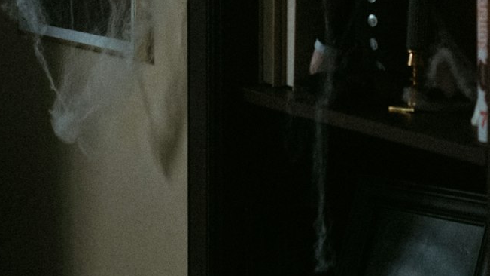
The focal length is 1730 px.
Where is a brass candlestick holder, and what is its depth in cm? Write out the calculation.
Position in the image: (412, 87)
Edges: (406, 114), (416, 50)
Apparent size = sqrt((416 - 406)^2 + (114 - 50)^2) = 65 px
Actual size: about 7.0 cm
Depth = focal length * actual size / apparent size = 1730 * 7.0 / 65 = 186.3 cm
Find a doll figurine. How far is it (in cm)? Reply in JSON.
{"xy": [365, 31], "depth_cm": 197.6}
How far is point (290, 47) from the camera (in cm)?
200.9
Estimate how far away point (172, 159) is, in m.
2.27
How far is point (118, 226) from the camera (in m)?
2.40
